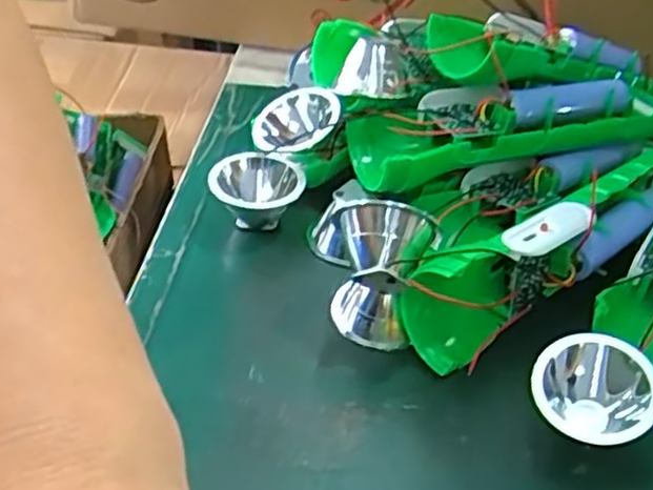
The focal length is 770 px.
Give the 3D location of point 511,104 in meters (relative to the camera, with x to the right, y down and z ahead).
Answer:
(0.088, -0.067, 0.364)

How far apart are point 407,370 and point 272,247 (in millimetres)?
95

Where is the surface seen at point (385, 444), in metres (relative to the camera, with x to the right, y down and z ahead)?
(0.022, 0.073, 0.280)

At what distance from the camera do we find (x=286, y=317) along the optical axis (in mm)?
330

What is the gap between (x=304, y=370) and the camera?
30.8 centimetres

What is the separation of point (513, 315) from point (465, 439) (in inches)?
2.33

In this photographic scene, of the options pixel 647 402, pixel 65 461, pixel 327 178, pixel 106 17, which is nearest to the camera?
pixel 65 461

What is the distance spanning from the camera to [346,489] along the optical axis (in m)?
0.266

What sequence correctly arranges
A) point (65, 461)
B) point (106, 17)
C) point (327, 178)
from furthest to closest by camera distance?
point (106, 17) → point (327, 178) → point (65, 461)

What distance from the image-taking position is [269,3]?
0.493m

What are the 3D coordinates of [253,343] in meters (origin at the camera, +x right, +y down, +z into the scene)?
(-0.030, 0.040, 0.318)

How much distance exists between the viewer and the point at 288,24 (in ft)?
1.650

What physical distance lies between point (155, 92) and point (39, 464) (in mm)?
803

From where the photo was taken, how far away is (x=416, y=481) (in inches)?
10.60

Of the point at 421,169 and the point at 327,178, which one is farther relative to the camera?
the point at 327,178

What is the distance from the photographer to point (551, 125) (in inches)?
14.19

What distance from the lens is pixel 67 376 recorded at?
149 mm

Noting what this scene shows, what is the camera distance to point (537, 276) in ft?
1.026

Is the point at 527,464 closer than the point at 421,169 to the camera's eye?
Yes

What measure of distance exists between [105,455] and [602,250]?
0.240 m

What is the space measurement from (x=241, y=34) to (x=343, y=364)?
0.288 meters

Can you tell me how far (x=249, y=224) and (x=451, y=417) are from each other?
0.455 feet

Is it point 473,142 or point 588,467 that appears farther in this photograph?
point 473,142
